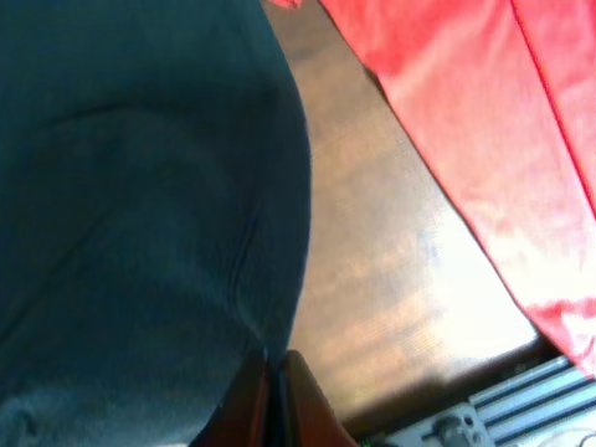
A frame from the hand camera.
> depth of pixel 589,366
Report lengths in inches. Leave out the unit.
13.4
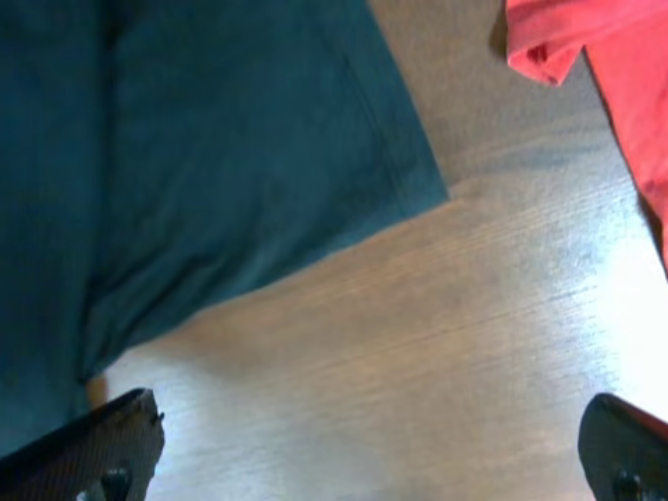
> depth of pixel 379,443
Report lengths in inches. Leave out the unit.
12.1
